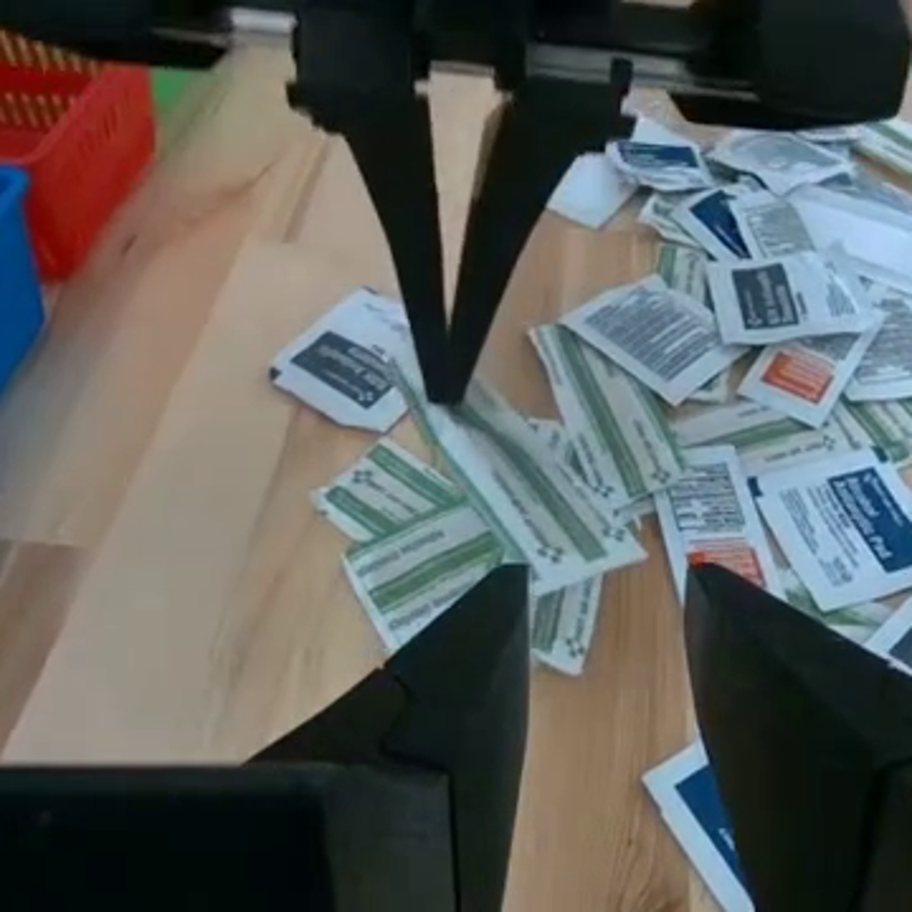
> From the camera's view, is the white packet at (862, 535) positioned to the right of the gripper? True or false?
True.
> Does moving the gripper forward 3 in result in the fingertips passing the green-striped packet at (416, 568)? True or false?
False.
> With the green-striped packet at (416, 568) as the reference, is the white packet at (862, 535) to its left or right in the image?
Right.
